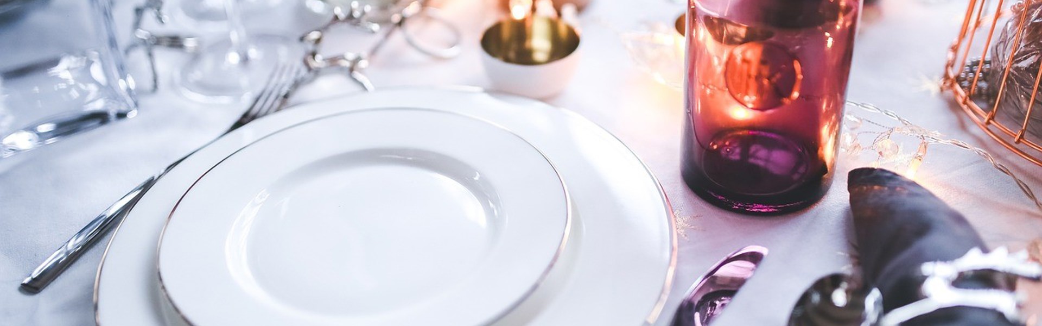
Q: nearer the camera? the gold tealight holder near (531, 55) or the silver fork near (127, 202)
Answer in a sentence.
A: That would be the silver fork.
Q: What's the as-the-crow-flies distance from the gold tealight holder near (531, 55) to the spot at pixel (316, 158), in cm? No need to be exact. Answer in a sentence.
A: It comes to 17 cm.
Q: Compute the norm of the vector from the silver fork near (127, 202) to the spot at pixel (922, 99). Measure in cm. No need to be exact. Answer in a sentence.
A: I get 44 cm.
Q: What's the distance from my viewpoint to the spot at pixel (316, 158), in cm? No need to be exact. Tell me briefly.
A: Estimated at 53 cm.
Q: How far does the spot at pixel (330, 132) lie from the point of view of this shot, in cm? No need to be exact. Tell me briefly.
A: Estimated at 54 cm.
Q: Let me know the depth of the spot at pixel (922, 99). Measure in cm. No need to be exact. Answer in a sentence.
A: I'd estimate 60 cm.
